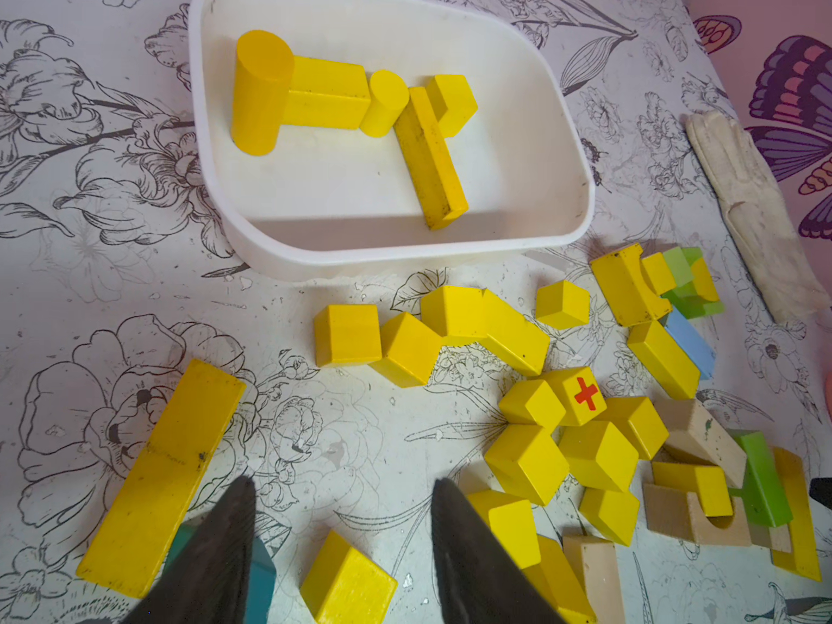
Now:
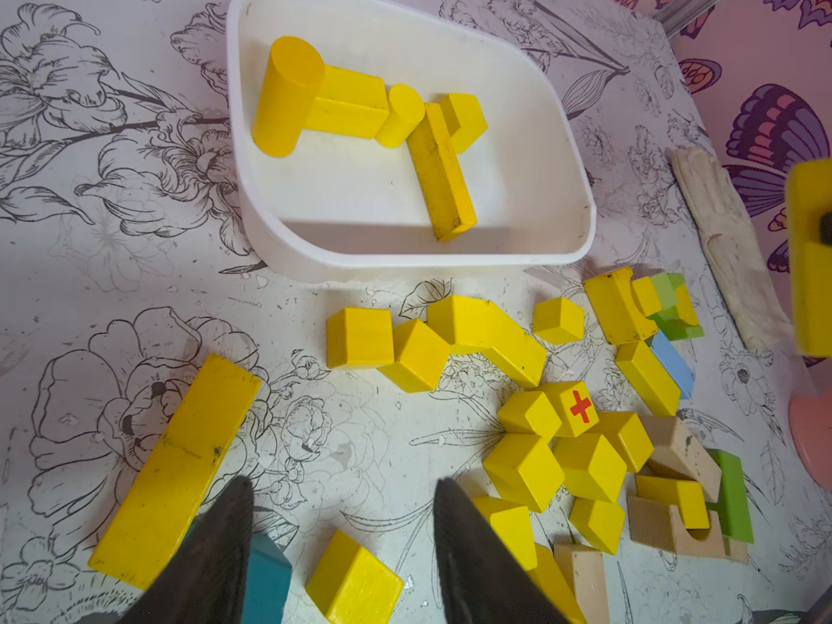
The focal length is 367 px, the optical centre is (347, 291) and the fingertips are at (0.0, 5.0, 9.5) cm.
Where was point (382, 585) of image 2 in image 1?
[374, 586]
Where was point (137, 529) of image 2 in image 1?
[124, 537]
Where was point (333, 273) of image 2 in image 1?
[315, 271]
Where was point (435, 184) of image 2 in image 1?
[423, 171]
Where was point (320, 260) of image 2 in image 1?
[298, 260]
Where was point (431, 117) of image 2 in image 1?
[415, 101]
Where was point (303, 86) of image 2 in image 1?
[272, 80]
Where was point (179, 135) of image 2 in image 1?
[156, 141]
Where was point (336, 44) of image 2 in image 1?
[310, 34]
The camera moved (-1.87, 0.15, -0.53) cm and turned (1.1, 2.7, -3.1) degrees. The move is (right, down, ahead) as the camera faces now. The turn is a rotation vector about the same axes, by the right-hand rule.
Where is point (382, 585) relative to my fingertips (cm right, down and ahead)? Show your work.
Match in image 1: (374, 586)
Lens distortion: small
Corrected for the turn = (374, 586) rotated by (-1.1, -2.7, 3.1) degrees = (341, 598)
Parallax in x = 341 − 382 = -41 px
Pixels from centre = 341 − 347 = -6 px
Depth = (focal length × move right − pixels from centre × move ahead) ÷ parallax = (367 × (-1.87) − (-6) × (-0.53)) ÷ (-41) = (-686.29 − 3.18) ÷ (-41) = -689.47 ÷ (-41) = 16.8 cm
Right of the camera ≈ 1.7 cm
Down from the camera ≈ 12.6 cm
From the fingertips = (right, down, depth) − fingertips = (1.7, 12.6, 16.8) − (0.0, 5.0, 9.5) = (1.7, 7.6, 7.3) cm
Is that point where the fingertips would close? no
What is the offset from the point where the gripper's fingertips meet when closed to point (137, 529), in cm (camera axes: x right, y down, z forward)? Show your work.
Match in image 1: (124, 537)
Lens distortion: small
Corrected for the turn = (124, 537) rotated by (-1.1, -2.7, 3.1) degrees = (82, 542)
Parallax in x = 82 − 137 = -55 px
Pixels from centre = 82 − 347 = -265 px
Depth = (focal length × move right − pixels from centre × move ahead) ÷ parallax = (367 × (-1.87) − (-265) × (-0.53)) ÷ (-55) = (-686.29 − 140.45) ÷ (-55) = -826.74 ÷ (-55) = 15.0 cm
Right of the camera ≈ -8.5 cm
Down from the camera ≈ 9.1 cm
From the fingertips = (right, down, depth) − fingertips = (-8.5, 9.1, 15.0) − (0.0, 5.0, 9.5) = (-8.5, 4.1, 5.5) cm
Is that point where the fingertips would close? no
